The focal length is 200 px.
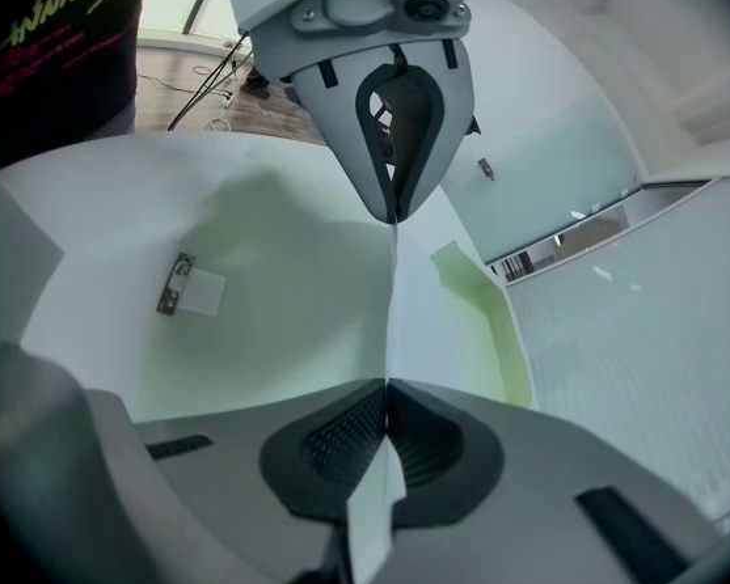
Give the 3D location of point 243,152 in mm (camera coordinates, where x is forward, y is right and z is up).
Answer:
(121, -98, 105)

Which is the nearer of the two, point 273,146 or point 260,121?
point 273,146

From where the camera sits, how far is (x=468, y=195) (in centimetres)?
133.8

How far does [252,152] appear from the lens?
0.415ft

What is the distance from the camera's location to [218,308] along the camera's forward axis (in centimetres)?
8.6

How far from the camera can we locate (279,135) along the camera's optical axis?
108.3 centimetres

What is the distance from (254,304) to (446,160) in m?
0.136

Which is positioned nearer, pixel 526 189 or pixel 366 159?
pixel 366 159

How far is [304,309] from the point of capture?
4.64 inches

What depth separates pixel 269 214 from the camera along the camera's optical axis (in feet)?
0.403

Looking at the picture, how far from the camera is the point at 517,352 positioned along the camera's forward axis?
288 mm

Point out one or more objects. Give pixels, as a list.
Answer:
- green folder [484,310]
- clip [174,287]

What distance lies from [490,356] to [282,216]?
1.179 feet

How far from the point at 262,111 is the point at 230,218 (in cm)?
170.8

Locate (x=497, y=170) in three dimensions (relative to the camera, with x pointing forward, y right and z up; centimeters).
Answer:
(113.6, 99.5, 91.9)

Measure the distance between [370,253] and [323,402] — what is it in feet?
0.423

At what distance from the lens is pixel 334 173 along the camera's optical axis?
188mm

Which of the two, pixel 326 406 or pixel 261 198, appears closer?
pixel 326 406
